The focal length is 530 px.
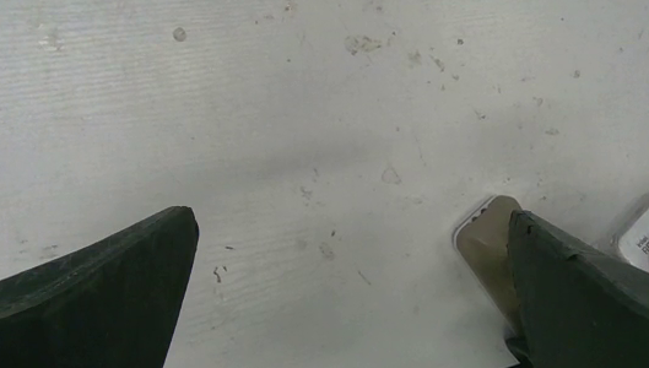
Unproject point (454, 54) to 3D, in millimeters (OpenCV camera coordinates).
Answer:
(82, -81, 324)

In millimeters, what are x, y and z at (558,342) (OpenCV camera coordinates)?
(48, 33, 106)

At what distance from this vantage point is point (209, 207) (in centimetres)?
29.5

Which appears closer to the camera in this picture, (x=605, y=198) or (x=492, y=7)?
(x=492, y=7)

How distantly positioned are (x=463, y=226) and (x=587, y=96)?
131 millimetres

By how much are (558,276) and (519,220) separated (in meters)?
0.032

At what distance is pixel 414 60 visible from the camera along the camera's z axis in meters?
0.317

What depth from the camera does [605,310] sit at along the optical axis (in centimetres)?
8.5

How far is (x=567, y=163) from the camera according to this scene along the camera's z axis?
35.7cm

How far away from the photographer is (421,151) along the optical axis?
1.068 feet

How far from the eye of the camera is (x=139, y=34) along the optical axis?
0.904 ft

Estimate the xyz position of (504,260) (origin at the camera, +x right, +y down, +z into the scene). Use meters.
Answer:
(0.113, 0.048, 0.325)

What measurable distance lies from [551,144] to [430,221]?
104 millimetres

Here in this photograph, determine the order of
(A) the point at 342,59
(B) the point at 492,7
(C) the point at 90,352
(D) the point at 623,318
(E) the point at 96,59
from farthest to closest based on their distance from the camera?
(B) the point at 492,7 → (A) the point at 342,59 → (E) the point at 96,59 → (C) the point at 90,352 → (D) the point at 623,318

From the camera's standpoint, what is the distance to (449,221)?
1.103ft

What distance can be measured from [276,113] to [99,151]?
0.092 m

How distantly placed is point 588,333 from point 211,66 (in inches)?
9.42

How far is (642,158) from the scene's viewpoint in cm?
37.5

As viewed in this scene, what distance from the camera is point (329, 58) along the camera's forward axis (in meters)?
0.304

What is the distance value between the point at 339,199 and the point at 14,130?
0.169 metres

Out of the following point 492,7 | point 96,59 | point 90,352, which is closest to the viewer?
point 90,352

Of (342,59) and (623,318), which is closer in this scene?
(623,318)
